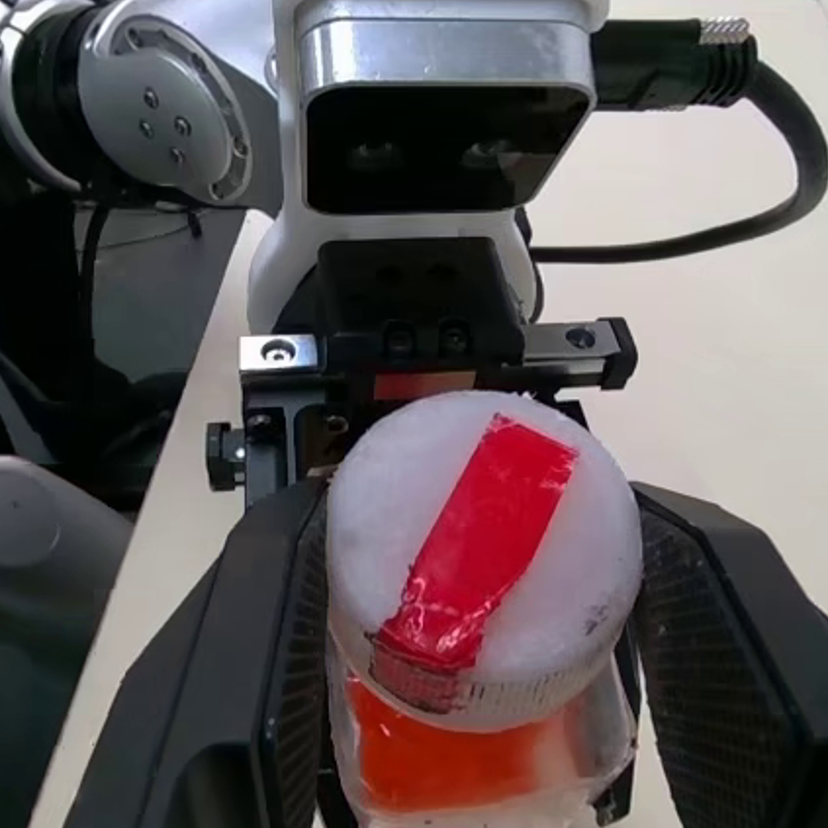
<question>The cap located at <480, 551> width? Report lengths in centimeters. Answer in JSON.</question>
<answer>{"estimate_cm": 3.4}</answer>
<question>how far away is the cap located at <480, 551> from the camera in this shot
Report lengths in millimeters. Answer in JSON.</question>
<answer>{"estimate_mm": 82}</answer>
